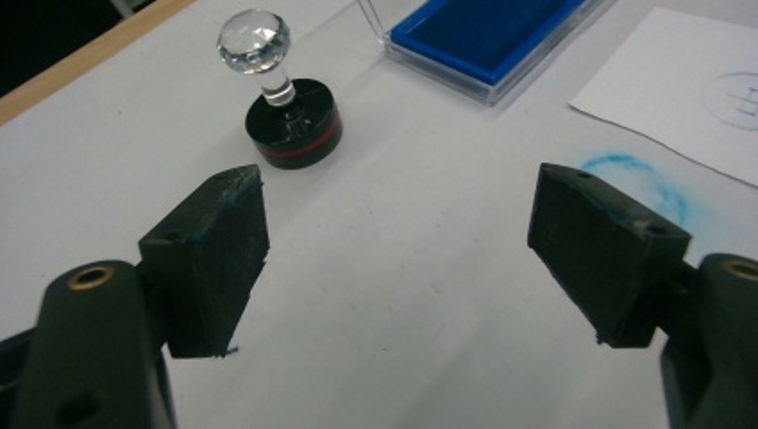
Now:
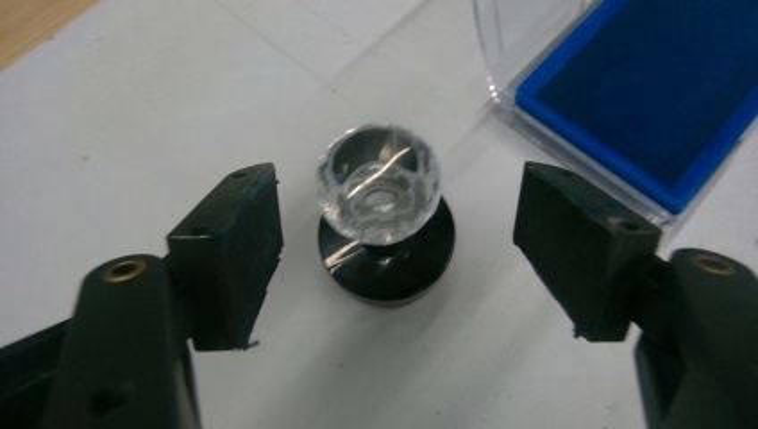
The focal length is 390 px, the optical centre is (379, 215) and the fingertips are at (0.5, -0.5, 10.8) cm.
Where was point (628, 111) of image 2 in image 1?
[470, 34]
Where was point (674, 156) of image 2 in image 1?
[498, 53]
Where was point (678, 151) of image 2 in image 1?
[501, 50]
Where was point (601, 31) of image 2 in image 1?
out of view
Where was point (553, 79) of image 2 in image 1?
[420, 24]
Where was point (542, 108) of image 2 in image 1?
[412, 41]
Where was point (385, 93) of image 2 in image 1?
[316, 57]
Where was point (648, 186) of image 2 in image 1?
[474, 71]
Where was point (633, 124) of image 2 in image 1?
[473, 40]
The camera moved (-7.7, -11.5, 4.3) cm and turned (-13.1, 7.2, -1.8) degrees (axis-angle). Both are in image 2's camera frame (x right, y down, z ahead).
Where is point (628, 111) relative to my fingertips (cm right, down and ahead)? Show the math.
In image 1: (470, 34)
Lens distortion: small
Without the rotation = (470, 34) rotated by (13.1, -7.2, 1.8) degrees = (437, -81)
Parallax in y = -81 - 111 = -192 px
Pixels from centre = -81 - 215 = -296 px
Depth = (focal length × move down - pixels from centre × move ahead) / parallax = (390 × (-11.5) - (-296) × 4.3) / (-192) = (-4485 - (-1272.8)) / (-192) = -3212.2 / (-192) = 16.7 cm
Right of the camera = (x - centre x) × depth / focal length = (628 - 379) × 16.7 / 390 = 10.7 cm
Down from the camera = (y - centre y) × depth / focal length = (111 - 215) × 16.7 / 390 = -4.5 cm
Offset = (right, down, depth) - fingertips = (10.7, -4.5, 16.7) - (0.5, -0.5, 10.8) = (10.2, -4.0, 5.9) cm
Between the fingers? no
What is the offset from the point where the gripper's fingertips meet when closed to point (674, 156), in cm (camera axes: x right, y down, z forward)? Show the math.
In image 1: (498, 53)
Lens distortion: small
Without the rotation = (498, 53) rotated by (13.1, -7.2, 1.8) degrees = (465, -53)
Parallax in x = 465 - 674 = -209 px
Pixels from centre = 465 - 379 = 86 px
Depth = (focal length × move right - pixels from centre × move ahead) / parallax = (390 × (-7.7) - 86 × 4.3) / (-209) = (-3003 - 369.8) / (-209) = -3372.8 / (-209) = 16.1 cm
Right of the camera = (x - centre x) × depth / focal length = (674 - 379) × 16.1 / 390 = 12.2 cm
Down from the camera = (y - centre y) × depth / focal length = (156 - 215) × 16.1 / 390 = -2.4 cm
Offset = (right, down, depth) - fingertips = (12.2, -2.4, 16.1) - (0.5, -0.5, 10.8) = (11.7, -1.9, 5.3) cm
Between the fingers? no
